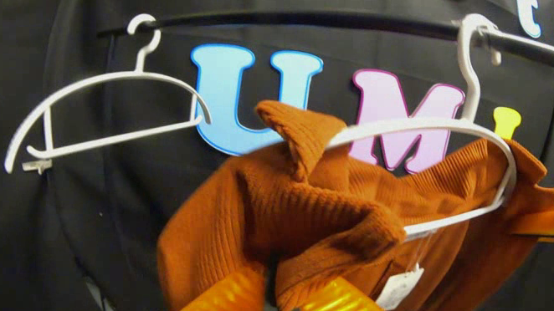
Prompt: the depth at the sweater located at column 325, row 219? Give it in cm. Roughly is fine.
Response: 11 cm

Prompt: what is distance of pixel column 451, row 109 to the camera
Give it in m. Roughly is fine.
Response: 0.64 m

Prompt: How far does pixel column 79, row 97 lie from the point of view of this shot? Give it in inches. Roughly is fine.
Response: 25 in

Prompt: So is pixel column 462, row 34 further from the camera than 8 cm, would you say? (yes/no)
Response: yes

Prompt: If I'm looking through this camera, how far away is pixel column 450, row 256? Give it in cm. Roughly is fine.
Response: 24 cm

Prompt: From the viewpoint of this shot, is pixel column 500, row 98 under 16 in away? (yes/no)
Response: no

